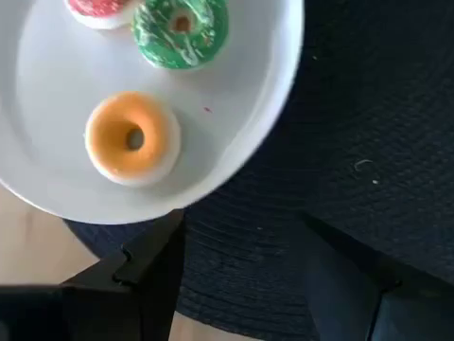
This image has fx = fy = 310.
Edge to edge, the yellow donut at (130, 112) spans 4 cm.
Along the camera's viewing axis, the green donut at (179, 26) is 15 cm out.
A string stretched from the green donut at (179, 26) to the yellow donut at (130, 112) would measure 5 cm.
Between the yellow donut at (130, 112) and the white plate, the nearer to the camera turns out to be the yellow donut.
